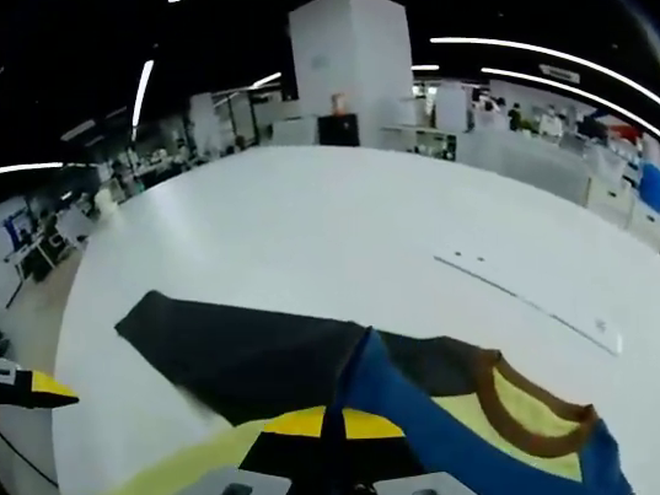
> What's the distance between the brown collar at (x=535, y=402) and the white counter at (x=350, y=230)?
A. 0.230 meters
B. 0.348 meters
B
> How far away does the brown collar at (x=535, y=402) sit from the point where this was shot?
A. 0.139 meters
B. 0.525 meters
C. 0.071 meters
D. 0.270 meters
A
> The white counter at (x=350, y=230) — depth?
A. 0.895 meters
B. 1.908 meters
C. 0.420 meters
D. 0.197 meters
C
> From the camera's point of view, is the spot at pixel (x=137, y=431) more than 0.3 meters away?
A. Yes
B. No
B
